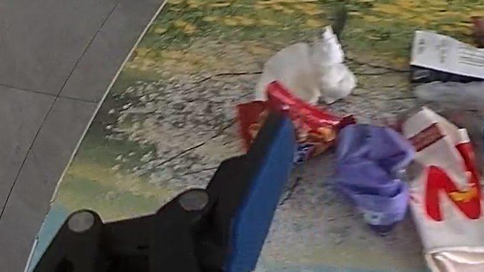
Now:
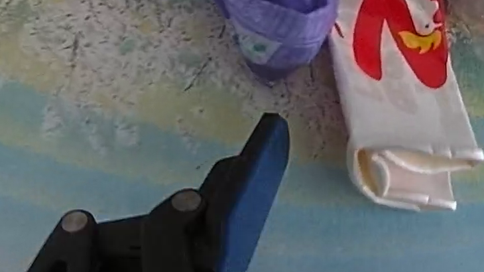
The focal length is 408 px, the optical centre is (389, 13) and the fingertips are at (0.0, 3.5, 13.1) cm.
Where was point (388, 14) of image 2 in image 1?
[441, 185]
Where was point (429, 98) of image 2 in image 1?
[472, 224]
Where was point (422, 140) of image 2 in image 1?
[466, 246]
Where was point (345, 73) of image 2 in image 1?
[420, 220]
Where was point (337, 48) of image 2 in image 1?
[414, 208]
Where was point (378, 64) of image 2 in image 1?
[439, 213]
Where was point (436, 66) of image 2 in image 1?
[475, 207]
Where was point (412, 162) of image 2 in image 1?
[464, 258]
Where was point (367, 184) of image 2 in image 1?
out of view
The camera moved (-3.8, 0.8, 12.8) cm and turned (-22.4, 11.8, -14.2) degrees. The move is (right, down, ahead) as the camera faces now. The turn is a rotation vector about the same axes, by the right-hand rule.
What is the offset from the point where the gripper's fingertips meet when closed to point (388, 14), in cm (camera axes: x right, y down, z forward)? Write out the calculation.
In image 1: (441, 185)
Lens distortion: significant, but it mostly cancels in the depth
With the camera's turn undone = (441, 185) rotated by (22.4, -11.8, 14.2) degrees = (334, 14)
Shift in x = 334 − 388 = -54 px
Pixels from centre = 334 − 389 = -55 px
Depth = (focal length × move right − pixels from centre × move ahead) / shift = (408 × (-3.8) − (-55) × 12.8) / (-54) = (-1550.4 − (-704)) / (-54) = -846.4 / (-54) = 15.7 cm
Right of the camera = (x − centre x) × depth / focal length = (388 − 389) × 15.7 / 408 = 0.0 cm
Down from the camera = (y − centre y) × depth / focal length = (14 − 13) × 15.7 / 408 = 0.0 cm
Offset = (right, down, depth) − fingertips = (0.0, 0.0, 15.7) − (0.0, 3.5, 13.1) = (0.0, -3.5, 2.6) cm
Is that point where the fingertips would close? no
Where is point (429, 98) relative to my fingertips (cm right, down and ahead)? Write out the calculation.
In image 1: (472, 224)
Lens distortion: significant, but it mostly cancels in the depth
With the camera's turn undone = (472, 224) rotated by (22.4, -11.8, 14.2) degrees = (353, 50)
Shift in x = 353 − 429 = -76 px
Pixels from centre = 353 − 389 = -36 px
Depth = (focal length × move right − pixels from centre × move ahead) / shift = (408 × (-3.8) − (-36) × 12.8) / (-76) = (-1550.4 − (-460.8)) / (-76) = -1089.6 / (-76) = 14.3 cm
Right of the camera = (x − centre x) × depth / focal length = (429 − 389) × 14.3 / 408 = 1.4 cm
Down from the camera = (y − centre y) × depth / focal length = (98 − 13) × 14.3 / 408 = 3.0 cm
Offset = (right, down, depth) − fingertips = (1.4, 3.0, 14.3) − (0.0, 3.5, 13.1) = (1.4, -0.5, 1.2) cm
Is that point where the fingertips would close? maybe
